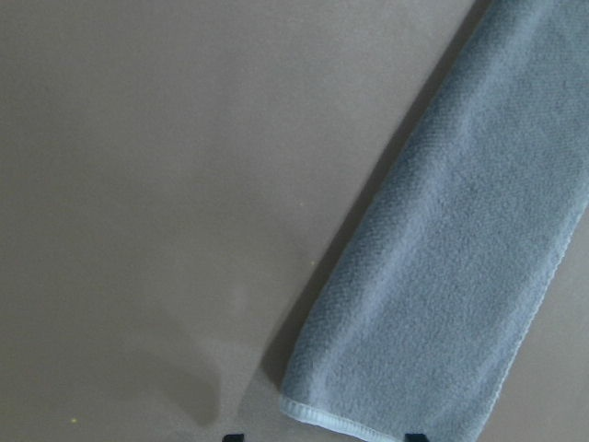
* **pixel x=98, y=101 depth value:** 14 cm
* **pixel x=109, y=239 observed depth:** 14 cm
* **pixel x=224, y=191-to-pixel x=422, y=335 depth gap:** 4 cm
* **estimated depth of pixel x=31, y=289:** 14 cm
